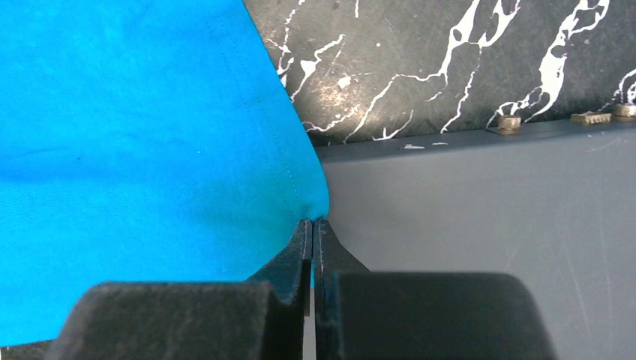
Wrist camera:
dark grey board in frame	Yes
